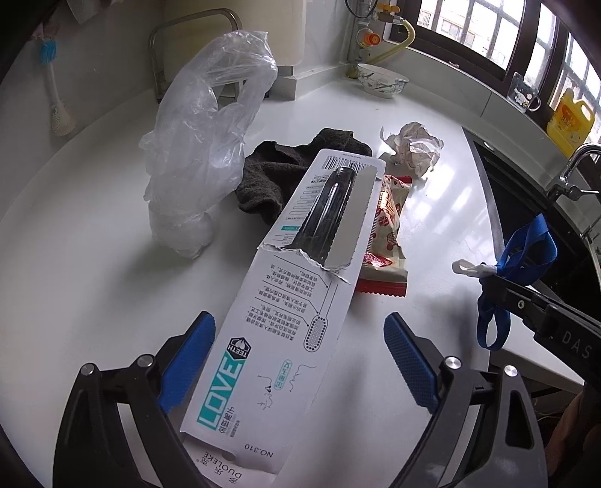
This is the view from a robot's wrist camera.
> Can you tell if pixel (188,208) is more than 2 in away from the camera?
Yes.
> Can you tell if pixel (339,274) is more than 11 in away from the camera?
No.
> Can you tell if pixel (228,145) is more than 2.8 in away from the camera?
Yes.
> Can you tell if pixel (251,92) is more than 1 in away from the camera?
Yes.
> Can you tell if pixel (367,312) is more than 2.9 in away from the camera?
Yes.
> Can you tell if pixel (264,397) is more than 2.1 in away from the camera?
Yes.
